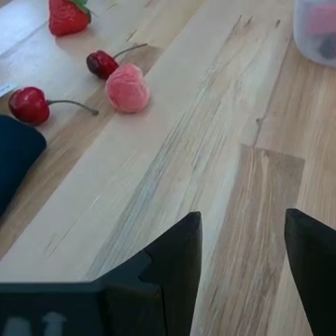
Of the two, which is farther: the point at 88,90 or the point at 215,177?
the point at 88,90

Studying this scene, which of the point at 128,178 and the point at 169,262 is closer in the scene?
the point at 169,262

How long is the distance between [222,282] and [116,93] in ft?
0.446

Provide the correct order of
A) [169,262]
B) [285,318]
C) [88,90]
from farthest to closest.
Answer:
[88,90] > [285,318] > [169,262]

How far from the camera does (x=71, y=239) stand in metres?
0.161

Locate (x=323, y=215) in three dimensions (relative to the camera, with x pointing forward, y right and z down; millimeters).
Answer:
(150, 82, 26)

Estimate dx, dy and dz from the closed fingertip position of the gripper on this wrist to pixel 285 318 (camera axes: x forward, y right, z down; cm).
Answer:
(1.7, 2.4, 4.5)

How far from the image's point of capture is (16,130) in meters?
0.193

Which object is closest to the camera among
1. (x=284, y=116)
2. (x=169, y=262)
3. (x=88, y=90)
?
(x=169, y=262)

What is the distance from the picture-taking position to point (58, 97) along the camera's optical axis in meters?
0.236

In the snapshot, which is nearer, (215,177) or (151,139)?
(215,177)

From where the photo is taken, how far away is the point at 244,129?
19.4cm

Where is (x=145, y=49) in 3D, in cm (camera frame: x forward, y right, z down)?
(26.5, -1.8, -10.2)

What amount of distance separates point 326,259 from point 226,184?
102 millimetres

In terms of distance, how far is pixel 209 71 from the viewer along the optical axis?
0.777ft

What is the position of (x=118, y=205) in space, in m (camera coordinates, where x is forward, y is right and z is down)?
(0.170, -0.026, 0.021)

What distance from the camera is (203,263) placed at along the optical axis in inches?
5.67

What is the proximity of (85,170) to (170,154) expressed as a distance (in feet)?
0.168

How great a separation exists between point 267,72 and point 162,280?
0.690 feet

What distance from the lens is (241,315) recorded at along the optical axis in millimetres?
127

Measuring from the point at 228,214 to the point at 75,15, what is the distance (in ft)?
0.738

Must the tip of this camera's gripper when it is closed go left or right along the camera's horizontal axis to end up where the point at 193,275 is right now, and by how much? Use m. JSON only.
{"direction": "left", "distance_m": 0.019}

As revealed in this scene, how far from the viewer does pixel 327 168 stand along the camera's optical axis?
0.167 meters

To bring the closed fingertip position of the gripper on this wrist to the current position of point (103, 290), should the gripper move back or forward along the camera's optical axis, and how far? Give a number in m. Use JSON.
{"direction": "back", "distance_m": 0.070}

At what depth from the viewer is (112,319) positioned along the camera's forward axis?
38 millimetres

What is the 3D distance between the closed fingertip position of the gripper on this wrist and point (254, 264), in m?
0.045
